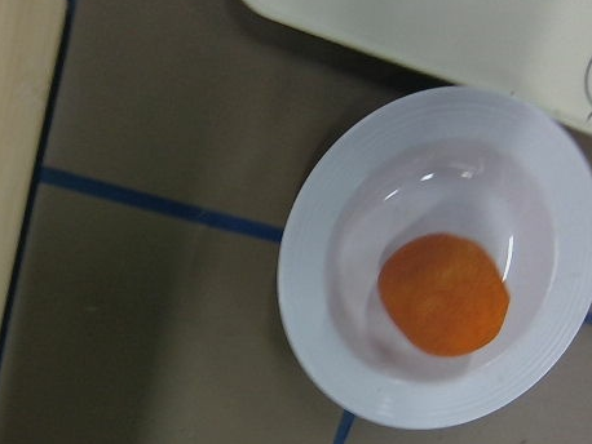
Judging by the image, how wide do you think the orange is? 6.6 cm.
what is distance of the orange to the camera 34.0 cm.
What's the depth of the plate in this frame? 37.2 cm.
